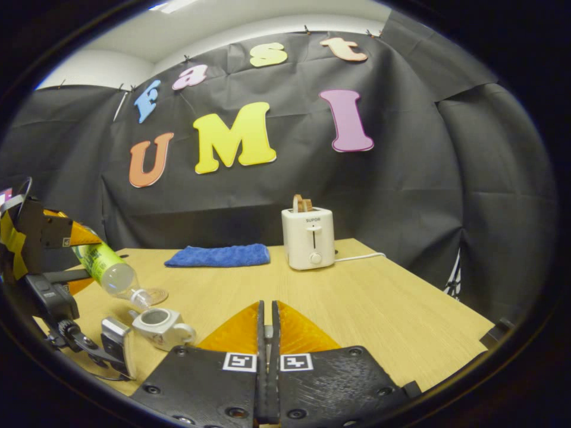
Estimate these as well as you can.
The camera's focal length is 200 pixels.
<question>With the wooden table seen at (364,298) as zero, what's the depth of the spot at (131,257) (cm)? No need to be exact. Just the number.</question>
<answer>30</answer>
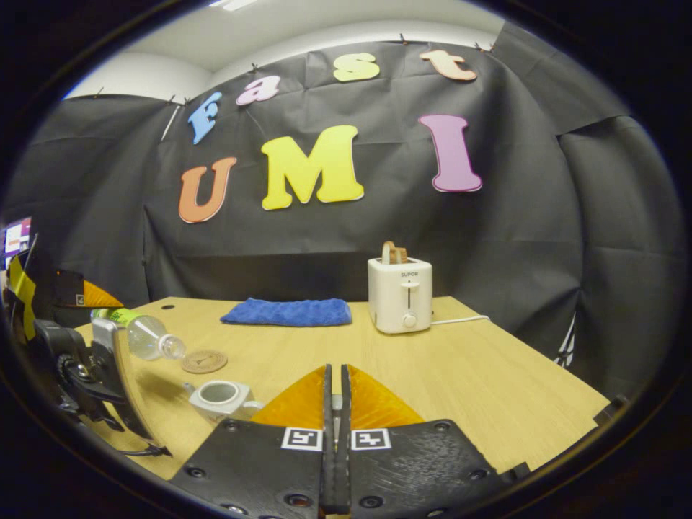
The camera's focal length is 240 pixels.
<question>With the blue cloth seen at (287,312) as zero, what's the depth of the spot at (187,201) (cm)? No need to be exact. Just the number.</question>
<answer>21</answer>
